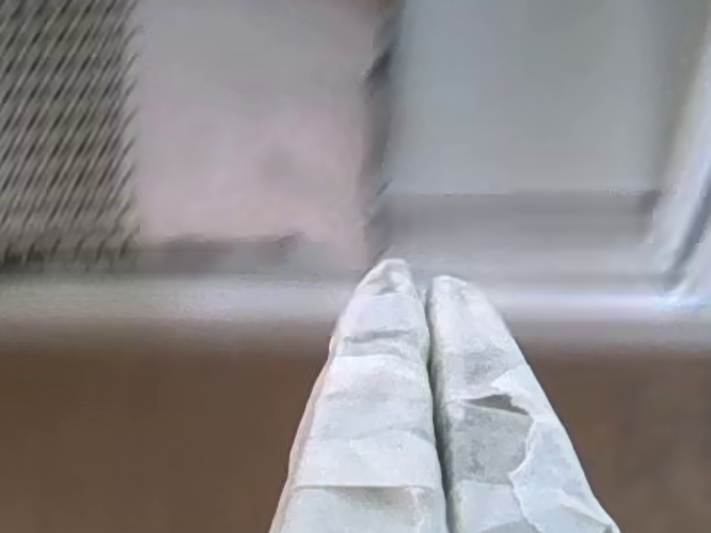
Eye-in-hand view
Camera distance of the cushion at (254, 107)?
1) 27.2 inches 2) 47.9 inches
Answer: 1
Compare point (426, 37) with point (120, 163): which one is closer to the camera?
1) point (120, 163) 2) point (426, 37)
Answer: 1
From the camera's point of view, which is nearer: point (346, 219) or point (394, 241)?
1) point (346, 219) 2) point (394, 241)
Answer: 1
